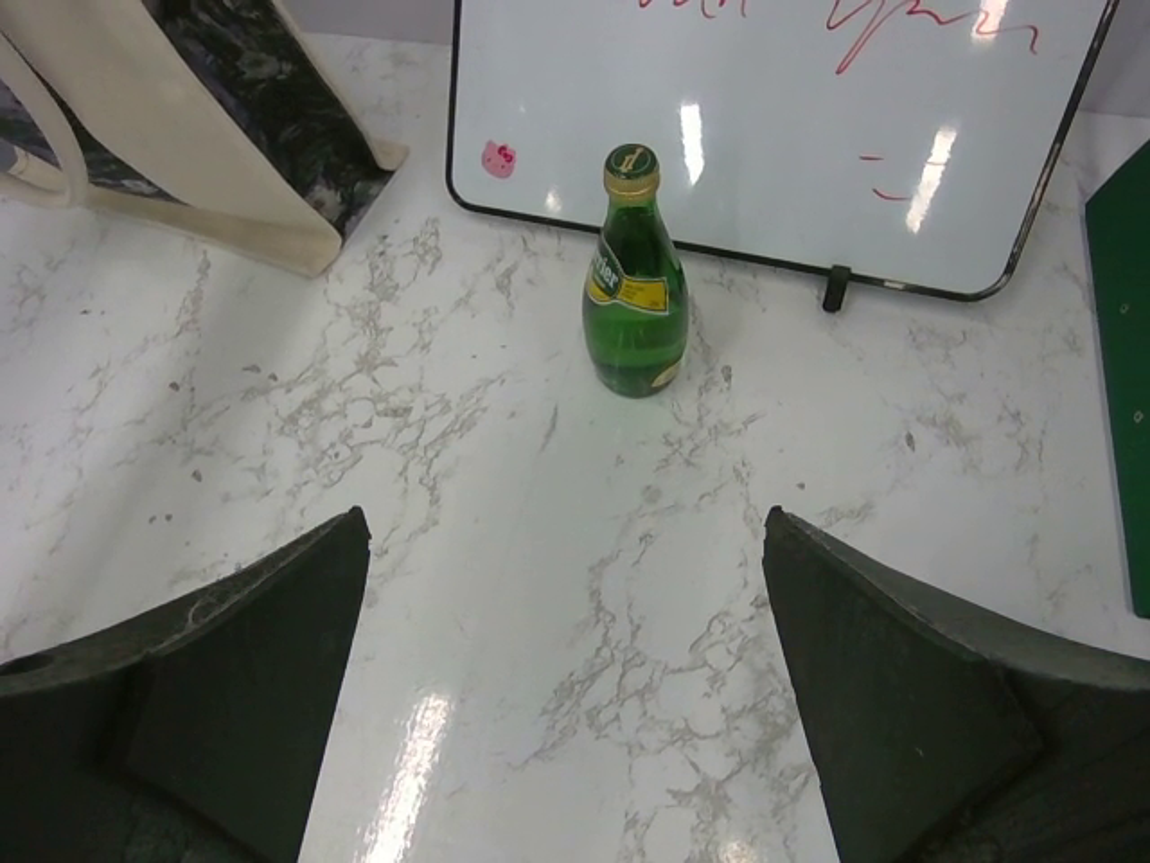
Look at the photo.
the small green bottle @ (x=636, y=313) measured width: 5.3cm.
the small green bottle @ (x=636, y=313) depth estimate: 41.0cm.
